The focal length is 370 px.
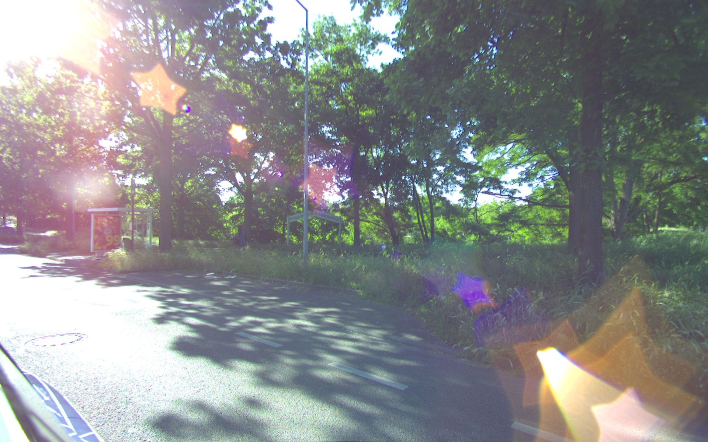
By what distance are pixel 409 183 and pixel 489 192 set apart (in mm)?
7687

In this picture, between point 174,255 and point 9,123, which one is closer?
point 174,255

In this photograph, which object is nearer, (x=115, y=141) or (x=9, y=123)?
(x=9, y=123)

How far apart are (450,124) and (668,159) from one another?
1087 inches

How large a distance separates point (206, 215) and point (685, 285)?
34.0 metres

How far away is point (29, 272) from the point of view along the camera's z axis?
1288 centimetres

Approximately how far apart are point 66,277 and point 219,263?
4.61 m

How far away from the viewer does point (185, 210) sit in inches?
1291

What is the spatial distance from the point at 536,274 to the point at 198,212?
31.8 metres

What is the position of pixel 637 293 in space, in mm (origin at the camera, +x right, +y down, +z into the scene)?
(3969, 984, 5056)

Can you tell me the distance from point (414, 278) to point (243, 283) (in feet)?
16.5

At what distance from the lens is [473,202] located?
23.5m

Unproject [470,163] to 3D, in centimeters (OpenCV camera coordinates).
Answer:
(805, -359, 2423)

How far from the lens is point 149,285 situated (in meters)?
10.3

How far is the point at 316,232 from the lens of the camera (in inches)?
1201

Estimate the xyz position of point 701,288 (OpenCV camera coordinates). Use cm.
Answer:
(523, 100, 546)

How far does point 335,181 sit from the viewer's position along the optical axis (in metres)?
18.8

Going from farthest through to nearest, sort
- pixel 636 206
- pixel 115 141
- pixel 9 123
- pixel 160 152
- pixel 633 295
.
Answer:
1. pixel 636 206
2. pixel 115 141
3. pixel 9 123
4. pixel 160 152
5. pixel 633 295

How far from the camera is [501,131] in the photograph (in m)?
8.13

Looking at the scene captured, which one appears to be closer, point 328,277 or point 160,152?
point 328,277

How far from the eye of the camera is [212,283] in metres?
10.3

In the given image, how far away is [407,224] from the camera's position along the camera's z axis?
26.8 m

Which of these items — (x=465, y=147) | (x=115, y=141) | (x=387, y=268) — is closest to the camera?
(x=387, y=268)
